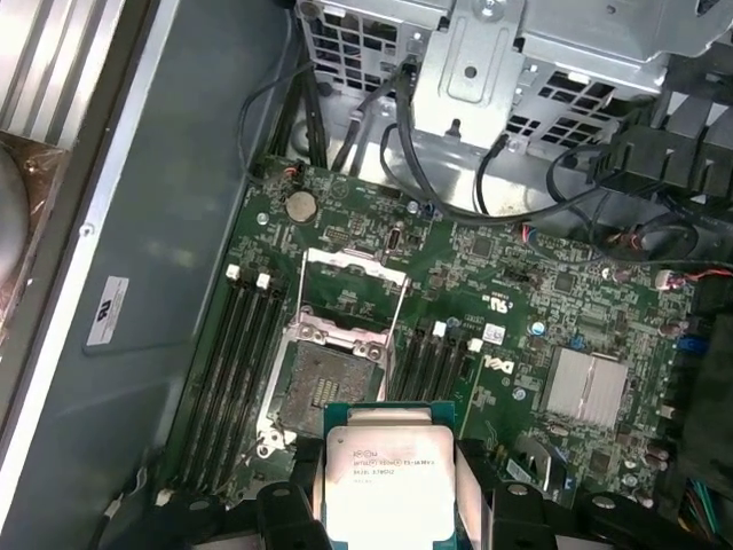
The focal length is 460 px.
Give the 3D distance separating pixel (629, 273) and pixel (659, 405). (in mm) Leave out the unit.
87
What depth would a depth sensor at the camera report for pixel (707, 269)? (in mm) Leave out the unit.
285
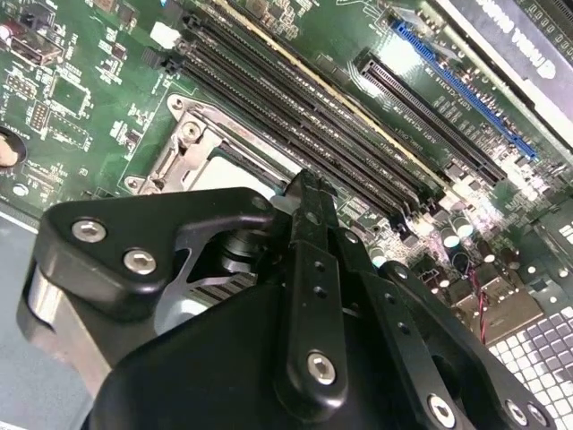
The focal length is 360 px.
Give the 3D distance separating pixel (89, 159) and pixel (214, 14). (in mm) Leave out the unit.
103
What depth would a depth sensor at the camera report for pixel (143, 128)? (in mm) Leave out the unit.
179
